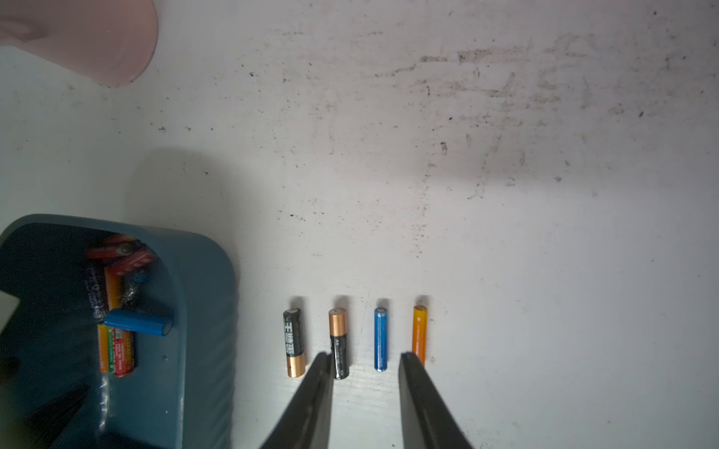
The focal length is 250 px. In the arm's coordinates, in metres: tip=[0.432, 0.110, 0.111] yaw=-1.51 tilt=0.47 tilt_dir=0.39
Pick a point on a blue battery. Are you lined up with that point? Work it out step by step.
Blue battery: at (380, 312)
Spot straight below the gripper: (382, 289)
Offset right in the image ≈ -0.002 m
Offset up in the image ≈ -0.014 m
Image right, in the arm's axes = (cos(yaw), sin(yaw)) = (cos(-1.51), sin(-1.51)) = (0.061, -0.998)
Image up, in the arm's axes = (-sin(yaw), cos(yaw)) = (0.998, 0.061)
Move = offset right × image right + offset up × image up = -0.002 × (0.061, -0.998) + (-0.014) × (0.998, 0.061) = (-0.014, 0.001) m
Target = tip + move = (0.432, 0.110) + (-0.014, 0.001) = (0.418, 0.111) m
Distance to move = √((-0.014)² + 0.001²) = 0.014 m
Lined up (within 0.02 m)? 0.014 < 0.02, so yes
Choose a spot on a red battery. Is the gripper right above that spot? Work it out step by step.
Red battery: at (128, 264)
Spot straight below the gripper: (382, 289)
Offset right in the image ≈ -0.224 m
Offset up in the image ≈ 0.013 m
Image right, in the arm's axes = (cos(yaw), sin(yaw)) = (cos(-1.51), sin(-1.51)) = (0.061, -0.998)
Image up, in the arm's axes = (-sin(yaw), cos(yaw)) = (0.998, 0.061)
Move = offset right × image right + offset up × image up = -0.224 × (0.061, -0.998) + 0.013 × (0.998, 0.061) = (-0.001, 0.224) m
Target = tip + move = (0.432, 0.110) + (-0.001, 0.224) = (0.431, 0.334) m
Distance to move = √((-0.001)² + 0.224²) = 0.224 m
Lined up (within 0.02 m)? 0.224 ≥ 0.02, so no
